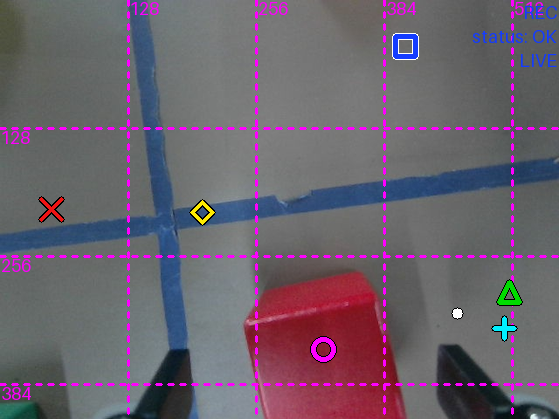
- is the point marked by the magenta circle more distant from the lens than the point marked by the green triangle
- Nope
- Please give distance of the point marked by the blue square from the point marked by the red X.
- 185mm
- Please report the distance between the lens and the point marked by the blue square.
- 182mm
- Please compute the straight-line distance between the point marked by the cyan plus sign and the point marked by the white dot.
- 22mm
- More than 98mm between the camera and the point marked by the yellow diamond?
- Yep
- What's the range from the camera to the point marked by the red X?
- 200mm
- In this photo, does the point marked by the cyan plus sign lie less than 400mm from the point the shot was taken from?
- Yep
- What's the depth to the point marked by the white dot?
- 182mm
